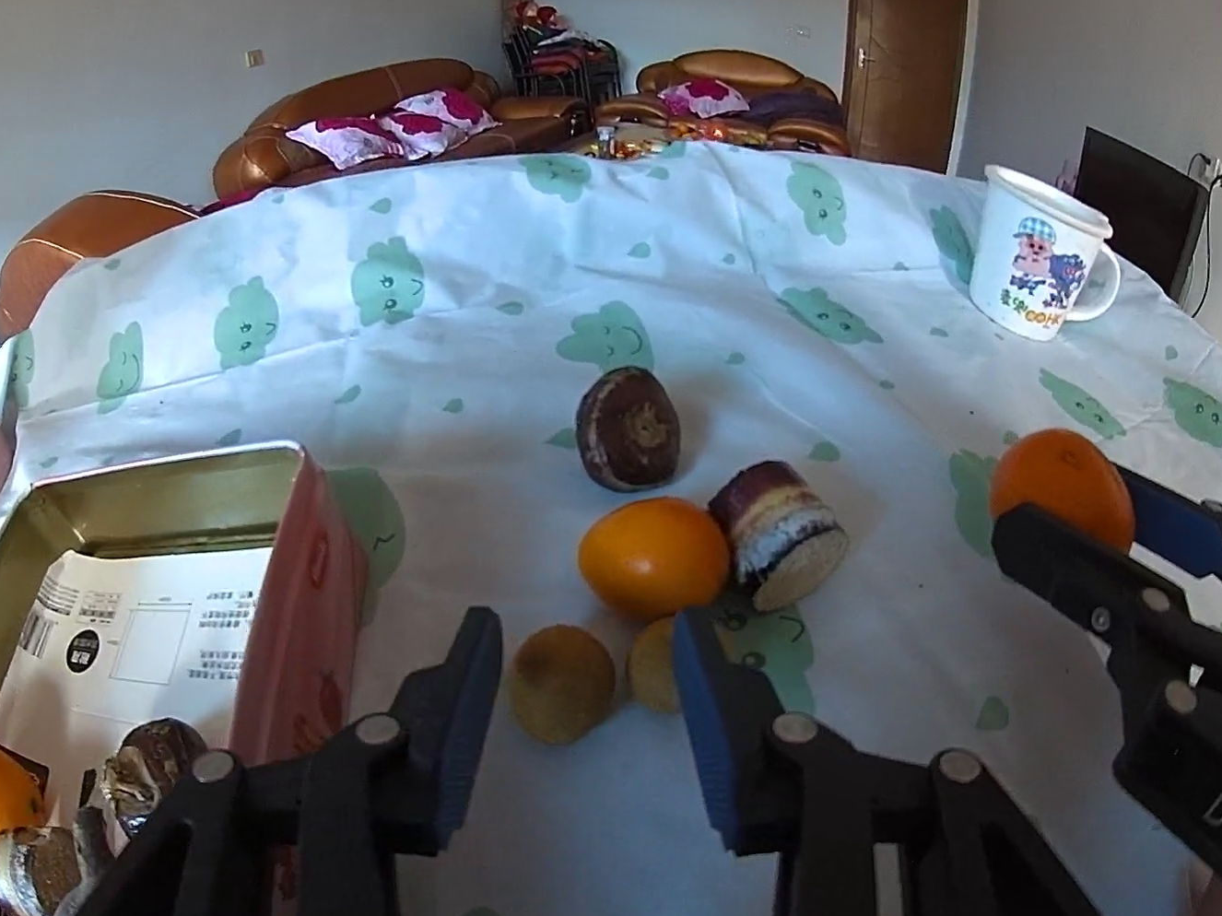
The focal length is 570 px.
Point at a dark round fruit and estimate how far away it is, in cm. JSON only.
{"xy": [628, 428], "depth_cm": 18.3}
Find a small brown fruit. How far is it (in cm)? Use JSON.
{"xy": [560, 681], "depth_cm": 12.4}
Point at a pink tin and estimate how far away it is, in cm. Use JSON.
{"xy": [298, 569], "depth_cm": 12.3}
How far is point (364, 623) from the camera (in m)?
0.16
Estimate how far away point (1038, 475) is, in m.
0.10
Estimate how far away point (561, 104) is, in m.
2.90
